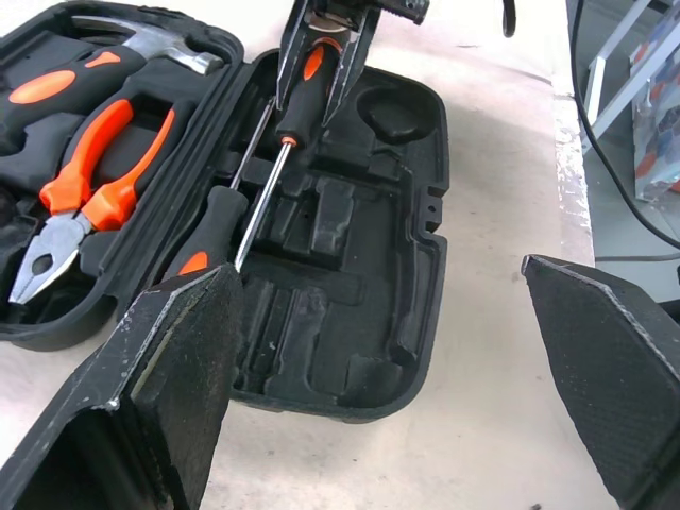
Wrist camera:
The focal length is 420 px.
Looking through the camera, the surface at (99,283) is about 17.8 centimeters away.
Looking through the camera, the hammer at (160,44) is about 27.0 centimeters away.
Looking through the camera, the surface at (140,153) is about 21.8 centimeters away.
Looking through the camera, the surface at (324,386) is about 18.2 centimeters away.
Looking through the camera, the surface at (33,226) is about 19.1 centimeters away.
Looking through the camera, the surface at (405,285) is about 21.4 centimeters away.
